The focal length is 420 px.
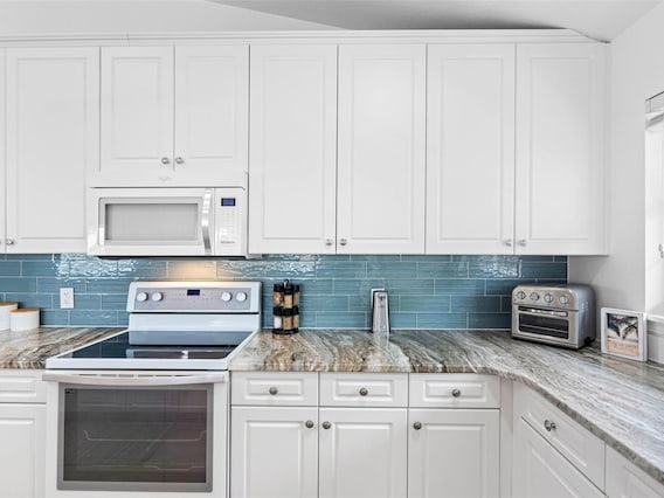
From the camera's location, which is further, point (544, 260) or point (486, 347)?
point (544, 260)

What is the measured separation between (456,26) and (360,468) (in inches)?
84.5

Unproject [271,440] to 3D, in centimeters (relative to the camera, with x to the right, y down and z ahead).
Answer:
(-24, 78, 172)

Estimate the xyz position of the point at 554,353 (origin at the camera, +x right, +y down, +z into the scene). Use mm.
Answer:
(981, 460, 1850)

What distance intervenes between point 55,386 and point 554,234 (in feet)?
7.53

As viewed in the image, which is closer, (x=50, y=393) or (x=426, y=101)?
(x=50, y=393)

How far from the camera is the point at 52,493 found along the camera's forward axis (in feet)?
5.57

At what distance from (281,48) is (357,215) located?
89 cm

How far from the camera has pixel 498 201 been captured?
202 cm

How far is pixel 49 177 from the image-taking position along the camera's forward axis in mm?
2094

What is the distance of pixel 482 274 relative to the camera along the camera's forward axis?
2348 mm

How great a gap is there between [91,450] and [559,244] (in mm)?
2246

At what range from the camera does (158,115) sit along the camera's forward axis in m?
2.07

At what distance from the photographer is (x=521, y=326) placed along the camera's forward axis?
6.84 ft

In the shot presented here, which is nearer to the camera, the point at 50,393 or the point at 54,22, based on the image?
the point at 50,393

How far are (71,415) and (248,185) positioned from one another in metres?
1.22

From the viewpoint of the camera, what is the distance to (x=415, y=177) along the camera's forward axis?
2030 mm

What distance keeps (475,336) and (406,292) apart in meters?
0.42

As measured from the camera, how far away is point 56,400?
1.71 meters

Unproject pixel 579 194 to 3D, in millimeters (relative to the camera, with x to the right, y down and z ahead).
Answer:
(1185, -261, 2011)

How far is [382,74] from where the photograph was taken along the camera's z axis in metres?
2.03
